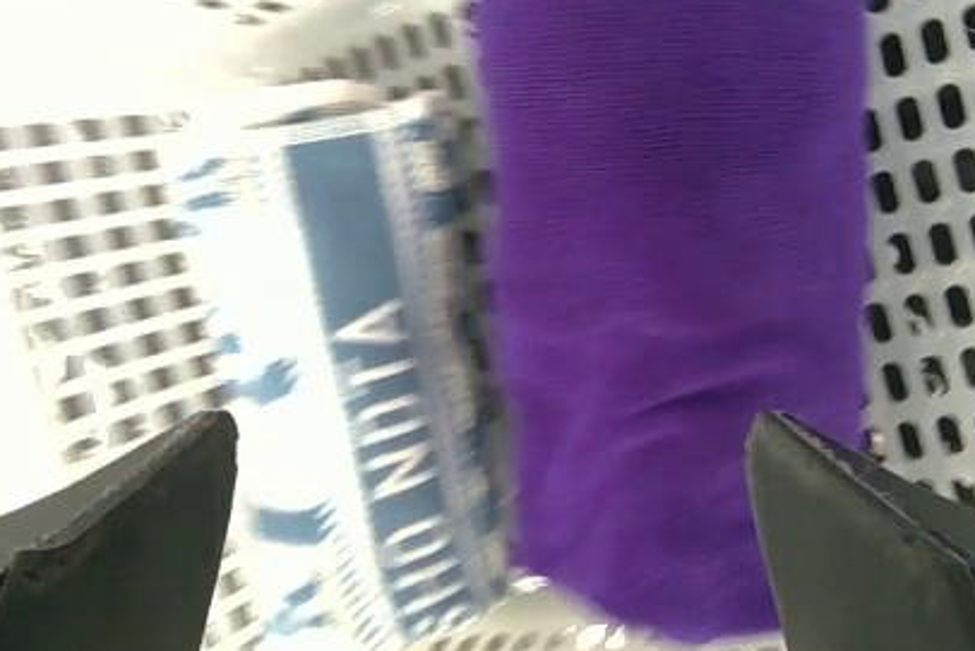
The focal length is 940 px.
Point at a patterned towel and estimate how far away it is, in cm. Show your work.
Pixel: (322, 214)
Opposite edges: (225, 391), (464, 350)
Size in the image = √((464 - 225)² + (391 - 350)²) = 242 px
Real size ≈ 6.4 cm
Depth = focal length × real size / size in the image = 940 × 6.4 / 242 = 24.9 cm
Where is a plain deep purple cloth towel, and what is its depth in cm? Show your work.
Pixel: (673, 68)
Opposite edges: (494, 288), (866, 266)
Size in the image = √((866 - 494)² + (288 - 266)²) = 373 px
Real size ≈ 7.7 cm
Depth = focal length × real size / size in the image = 940 × 7.7 / 373 = 19.4 cm
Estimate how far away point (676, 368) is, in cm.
18.8
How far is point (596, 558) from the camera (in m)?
0.21
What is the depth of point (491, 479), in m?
0.26
